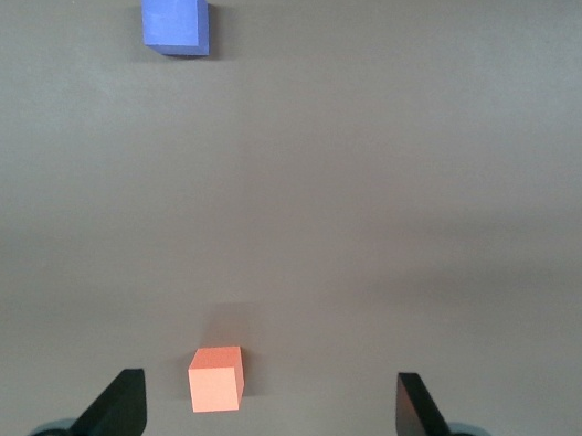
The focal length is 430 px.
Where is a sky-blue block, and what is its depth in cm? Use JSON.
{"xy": [173, 10], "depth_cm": 45.2}
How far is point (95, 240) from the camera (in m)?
0.566
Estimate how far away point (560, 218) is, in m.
0.573
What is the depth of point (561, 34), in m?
0.523
